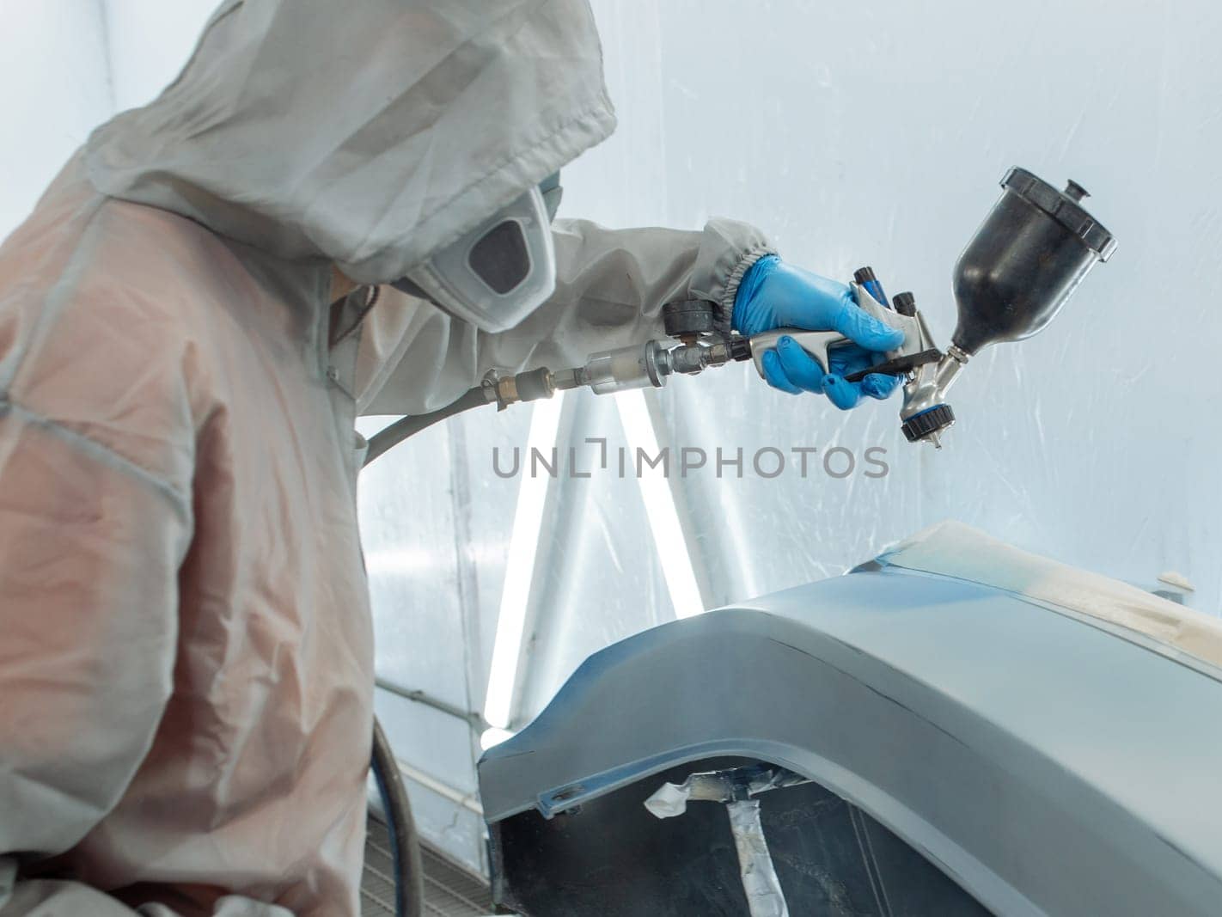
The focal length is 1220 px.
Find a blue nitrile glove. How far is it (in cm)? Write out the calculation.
Pixel: (813, 314)
Edge pixels: (744, 277), (891, 394)
Apparent size = √((891 - 744)² + (394 - 277)²) = 188 px
Real size ≈ 15.1 cm
Distance = focal length · real size / apparent size = 1220 · 15.1 / 188 = 98.0 cm
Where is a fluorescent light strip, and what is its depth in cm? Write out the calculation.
Pixel: (522, 568)
Edge pixels: (497, 728), (557, 392)
Apparent size = √((557 - 497)² + (728 - 392)²) = 341 px
Real size ≈ 45.3 cm
Distance = focal length · real size / apparent size = 1220 · 45.3 / 341 = 162.1 cm
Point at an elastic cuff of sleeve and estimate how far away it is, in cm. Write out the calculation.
Pixel: (740, 277)
Edge pixels: (722, 318), (760, 243)
Apparent size = √((760 - 722)² + (318 - 243)²) = 84 px
Real size ≈ 7.0 cm
Distance = focal length · real size / apparent size = 1220 · 7.0 / 84 = 101.7 cm
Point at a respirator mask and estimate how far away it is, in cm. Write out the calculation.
Pixel: (495, 264)
Edge pixels: (440, 308), (563, 192)
Apparent size = √((563 - 440)² + (308 - 192)²) = 169 px
Real size ≈ 10.4 cm
Distance = focal length · real size / apparent size = 1220 · 10.4 / 169 = 75.1 cm
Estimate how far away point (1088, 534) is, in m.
1.15
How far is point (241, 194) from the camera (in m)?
0.69
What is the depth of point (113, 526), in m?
0.62
